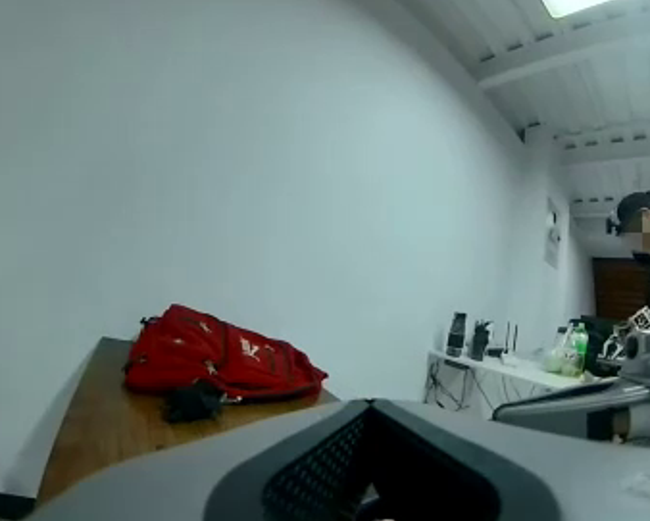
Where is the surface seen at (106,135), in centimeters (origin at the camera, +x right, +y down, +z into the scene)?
(-65.2, -36.7, 73.2)

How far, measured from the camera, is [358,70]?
1.214 meters

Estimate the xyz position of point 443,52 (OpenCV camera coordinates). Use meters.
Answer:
(0.757, -1.409, 1.607)

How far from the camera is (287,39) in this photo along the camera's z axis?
1016 mm

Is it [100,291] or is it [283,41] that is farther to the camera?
[283,41]

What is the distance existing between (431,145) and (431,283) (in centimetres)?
78.8

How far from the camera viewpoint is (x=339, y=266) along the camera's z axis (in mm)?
1191

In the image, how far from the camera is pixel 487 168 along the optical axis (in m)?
1.883

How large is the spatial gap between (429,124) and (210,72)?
46.19 inches

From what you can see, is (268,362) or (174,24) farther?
(174,24)

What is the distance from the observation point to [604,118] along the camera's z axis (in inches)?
70.56

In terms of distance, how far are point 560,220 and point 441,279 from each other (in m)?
1.933

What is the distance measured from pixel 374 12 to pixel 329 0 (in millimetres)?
295

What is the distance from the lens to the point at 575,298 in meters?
3.553

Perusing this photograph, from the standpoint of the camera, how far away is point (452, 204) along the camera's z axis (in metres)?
1.619

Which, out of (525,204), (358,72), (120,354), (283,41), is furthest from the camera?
(525,204)

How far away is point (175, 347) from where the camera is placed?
0.594 m

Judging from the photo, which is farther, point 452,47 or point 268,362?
point 452,47

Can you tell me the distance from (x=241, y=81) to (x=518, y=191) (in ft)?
7.850

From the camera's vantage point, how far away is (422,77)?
4.816 ft

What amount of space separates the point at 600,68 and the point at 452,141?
1.436 m

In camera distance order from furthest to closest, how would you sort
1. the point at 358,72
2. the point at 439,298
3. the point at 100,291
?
the point at 439,298 > the point at 358,72 > the point at 100,291

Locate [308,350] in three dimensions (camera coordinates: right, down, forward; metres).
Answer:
(-0.068, 0.358, 1.123)
